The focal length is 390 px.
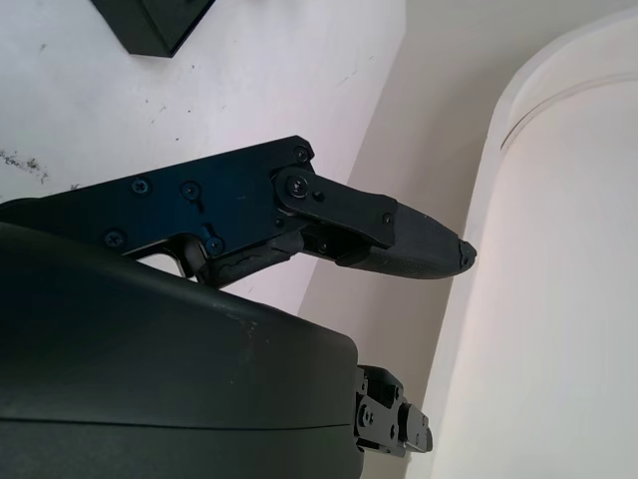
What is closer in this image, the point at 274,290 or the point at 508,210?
the point at 274,290

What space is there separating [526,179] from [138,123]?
95.1 cm

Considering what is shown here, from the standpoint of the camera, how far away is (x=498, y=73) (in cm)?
115.2

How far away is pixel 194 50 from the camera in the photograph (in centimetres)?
31.9

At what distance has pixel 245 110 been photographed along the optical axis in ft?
1.333

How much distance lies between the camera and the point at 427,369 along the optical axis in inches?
35.40

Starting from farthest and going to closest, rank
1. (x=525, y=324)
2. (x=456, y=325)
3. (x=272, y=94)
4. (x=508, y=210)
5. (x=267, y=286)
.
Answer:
(x=508, y=210) > (x=525, y=324) > (x=456, y=325) > (x=267, y=286) > (x=272, y=94)

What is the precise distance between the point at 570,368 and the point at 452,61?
3.045ft

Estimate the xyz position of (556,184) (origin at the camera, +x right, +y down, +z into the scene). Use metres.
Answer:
(0.565, -0.140, 0.959)

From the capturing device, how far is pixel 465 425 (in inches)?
31.08

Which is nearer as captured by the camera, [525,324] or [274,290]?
[274,290]

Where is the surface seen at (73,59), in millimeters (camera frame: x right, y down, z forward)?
(-151, -108, 230)

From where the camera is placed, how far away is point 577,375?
771 millimetres

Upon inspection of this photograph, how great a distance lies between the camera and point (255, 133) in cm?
43.6

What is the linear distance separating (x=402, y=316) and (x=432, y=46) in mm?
873

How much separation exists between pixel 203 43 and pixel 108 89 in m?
0.105

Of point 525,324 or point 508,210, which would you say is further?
point 508,210

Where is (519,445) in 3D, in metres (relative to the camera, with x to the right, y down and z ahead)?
(0.371, 0.394, 0.749)

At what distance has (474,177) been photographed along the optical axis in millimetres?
1058

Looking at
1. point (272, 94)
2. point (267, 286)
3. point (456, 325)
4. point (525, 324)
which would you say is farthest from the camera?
point (525, 324)

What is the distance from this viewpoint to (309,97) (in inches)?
21.05

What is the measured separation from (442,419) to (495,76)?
3.222ft

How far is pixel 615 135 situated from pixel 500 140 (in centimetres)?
37.9
